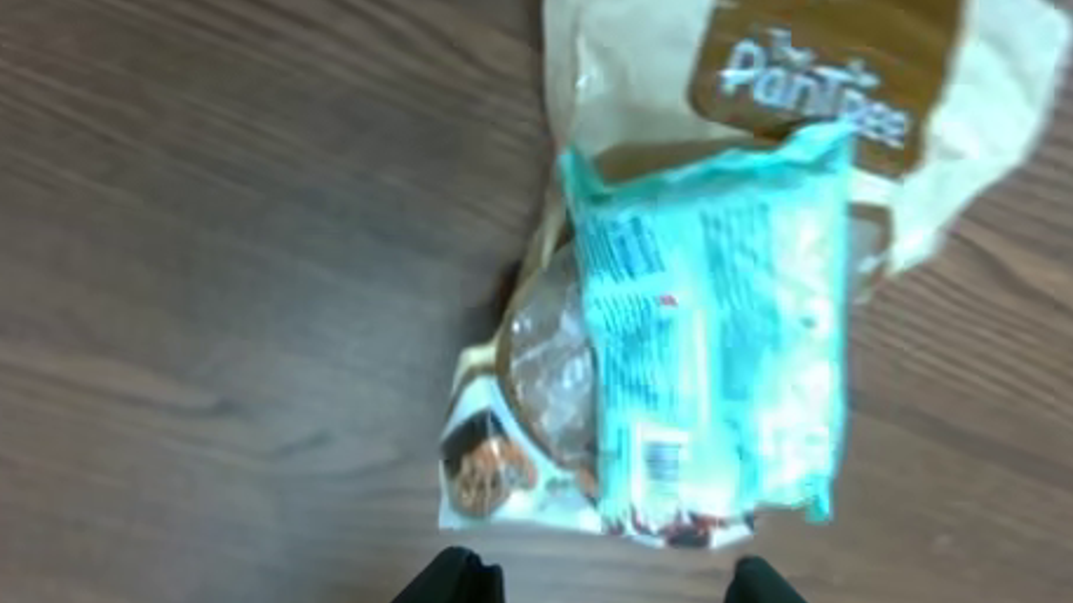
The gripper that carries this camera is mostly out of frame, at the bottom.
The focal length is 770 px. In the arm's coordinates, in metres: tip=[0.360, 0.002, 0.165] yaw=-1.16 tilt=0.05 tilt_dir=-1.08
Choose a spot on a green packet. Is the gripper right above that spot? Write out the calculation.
Green packet: at (714, 240)
Where the gripper would land: (581, 237)
Error right in the image: about 0.034 m
Error up in the image: about 0.004 m
Image right, in the arm's axes = (cos(yaw), sin(yaw)) = (cos(-1.16), sin(-1.16)) = (0.399, -0.917)
Image up, in the arm's axes = (-sin(yaw), cos(yaw)) = (0.917, 0.399)
Move = error right * image right + error up * image up = 0.034 * (0.399, -0.917) + 0.004 * (0.917, 0.399) = (0.017, -0.030) m
Goal = tip + move = (0.360, 0.002) + (0.017, -0.030) = (0.377, -0.028) m
Distance to move = sqrt(0.017^2 + (-0.030)^2) = 0.034 m
Lined up (within 0.02 m)? 0.034 >= 0.02, so no
